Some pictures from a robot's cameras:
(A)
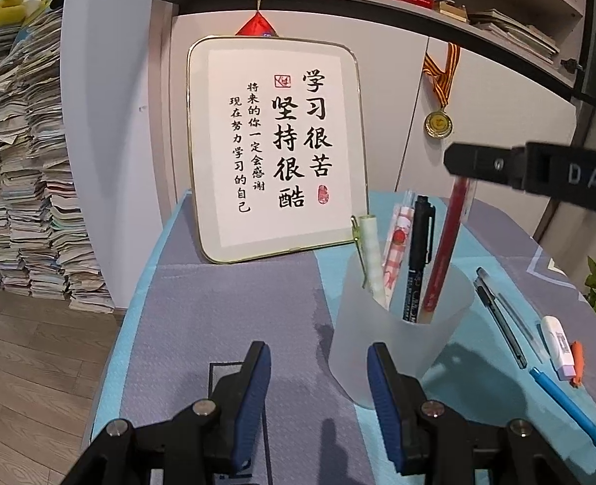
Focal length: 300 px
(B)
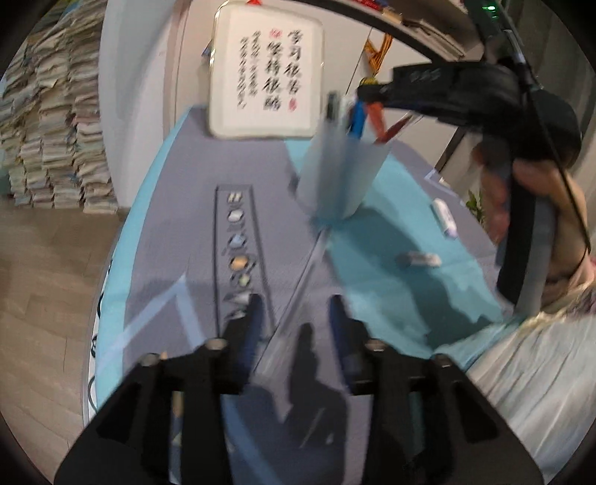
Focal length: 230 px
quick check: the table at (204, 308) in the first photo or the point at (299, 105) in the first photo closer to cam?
The table at (204, 308) in the first photo
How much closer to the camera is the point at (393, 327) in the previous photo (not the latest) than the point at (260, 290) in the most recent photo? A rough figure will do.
1 inch
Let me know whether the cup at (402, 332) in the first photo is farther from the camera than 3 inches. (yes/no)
Yes
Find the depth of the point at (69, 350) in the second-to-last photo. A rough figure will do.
28 inches
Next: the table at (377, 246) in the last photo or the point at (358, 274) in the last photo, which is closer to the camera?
The point at (358, 274) in the last photo
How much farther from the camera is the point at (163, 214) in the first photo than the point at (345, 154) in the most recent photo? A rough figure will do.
18 inches
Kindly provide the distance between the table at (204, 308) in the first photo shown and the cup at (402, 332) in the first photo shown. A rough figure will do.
7 inches
